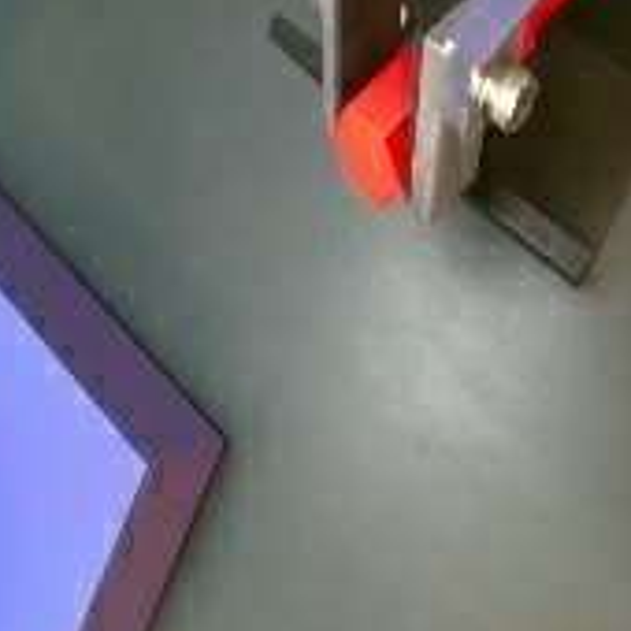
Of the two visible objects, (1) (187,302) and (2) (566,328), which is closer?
(2) (566,328)

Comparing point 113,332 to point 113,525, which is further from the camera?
point 113,332

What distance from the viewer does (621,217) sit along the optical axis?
0.640 feet

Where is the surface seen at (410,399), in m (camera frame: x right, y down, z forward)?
(0.037, 0.024, 0.226)

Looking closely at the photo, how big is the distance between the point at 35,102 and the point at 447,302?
0.759ft

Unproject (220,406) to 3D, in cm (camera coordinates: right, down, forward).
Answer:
(-4.1, 2.9, 26.0)

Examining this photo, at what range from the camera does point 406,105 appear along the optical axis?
5.67 inches

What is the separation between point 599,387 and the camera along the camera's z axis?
0.198m

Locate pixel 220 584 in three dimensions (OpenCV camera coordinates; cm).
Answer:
(-4.0, 8.6, 25.9)

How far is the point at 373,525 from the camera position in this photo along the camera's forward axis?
0.231 meters

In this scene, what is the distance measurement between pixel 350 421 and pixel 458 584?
6.1 centimetres

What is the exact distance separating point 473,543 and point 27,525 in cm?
16.7

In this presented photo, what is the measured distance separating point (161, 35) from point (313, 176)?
99 millimetres

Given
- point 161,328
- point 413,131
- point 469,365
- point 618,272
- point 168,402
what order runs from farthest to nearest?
1. point 161,328
2. point 168,402
3. point 469,365
4. point 618,272
5. point 413,131

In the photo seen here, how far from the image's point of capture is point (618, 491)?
0.195 m

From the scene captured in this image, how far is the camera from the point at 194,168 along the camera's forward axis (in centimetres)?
26.8

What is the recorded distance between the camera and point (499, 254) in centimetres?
21.2

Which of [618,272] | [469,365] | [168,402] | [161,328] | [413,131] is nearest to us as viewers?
[413,131]

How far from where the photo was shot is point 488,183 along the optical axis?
0.168 meters

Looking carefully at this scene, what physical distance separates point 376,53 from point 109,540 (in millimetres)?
156

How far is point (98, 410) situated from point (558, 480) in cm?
16.6

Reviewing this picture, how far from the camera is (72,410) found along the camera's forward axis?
0.223 m

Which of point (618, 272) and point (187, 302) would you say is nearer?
point (618, 272)
